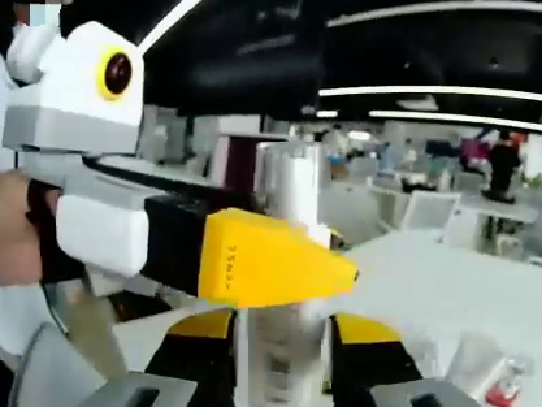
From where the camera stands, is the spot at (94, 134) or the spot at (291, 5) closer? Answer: the spot at (94, 134)
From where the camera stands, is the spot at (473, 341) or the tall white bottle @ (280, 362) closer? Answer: the tall white bottle @ (280, 362)
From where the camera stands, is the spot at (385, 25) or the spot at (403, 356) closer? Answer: the spot at (403, 356)
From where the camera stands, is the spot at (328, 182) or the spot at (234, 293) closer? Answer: the spot at (234, 293)
